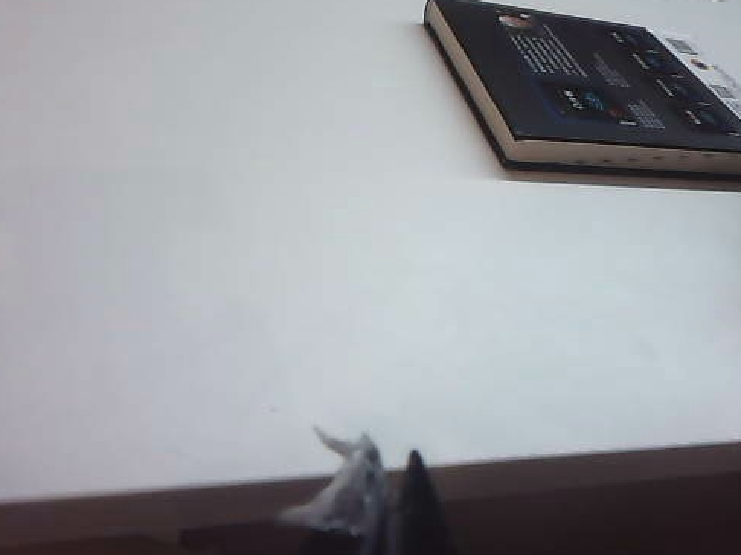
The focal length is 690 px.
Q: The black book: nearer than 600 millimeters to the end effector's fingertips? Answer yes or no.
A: yes
